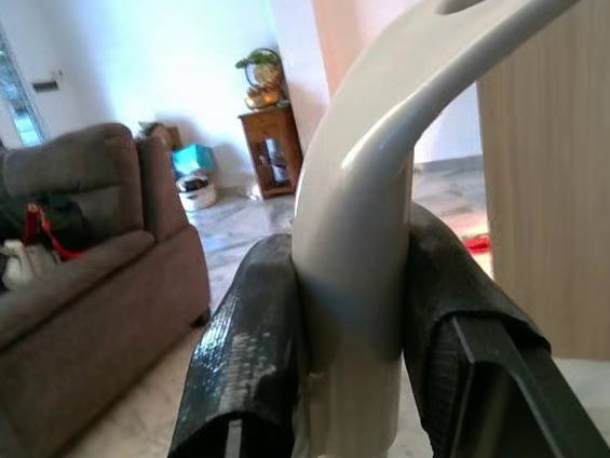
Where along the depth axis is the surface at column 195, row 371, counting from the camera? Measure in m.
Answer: ~0.060 meters
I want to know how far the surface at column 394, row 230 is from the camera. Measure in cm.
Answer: ~6.9 centimeters
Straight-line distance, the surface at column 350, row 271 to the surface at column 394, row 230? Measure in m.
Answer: ~0.010 meters
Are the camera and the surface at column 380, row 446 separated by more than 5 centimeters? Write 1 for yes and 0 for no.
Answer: 1
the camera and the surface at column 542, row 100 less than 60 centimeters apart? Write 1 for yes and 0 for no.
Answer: 0
